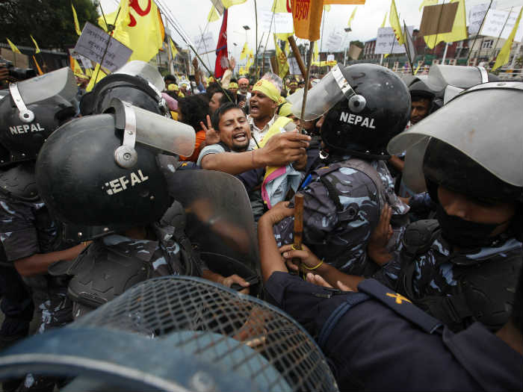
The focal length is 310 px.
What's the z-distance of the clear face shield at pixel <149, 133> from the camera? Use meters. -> 0.718 m
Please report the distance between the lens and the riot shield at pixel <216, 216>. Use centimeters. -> 90.2 cm
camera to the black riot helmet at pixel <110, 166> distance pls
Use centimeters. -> 67.1 cm
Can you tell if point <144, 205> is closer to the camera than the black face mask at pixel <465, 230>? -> No
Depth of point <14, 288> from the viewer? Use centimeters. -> 116.1 cm
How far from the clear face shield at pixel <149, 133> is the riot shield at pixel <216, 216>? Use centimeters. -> 30.3 cm
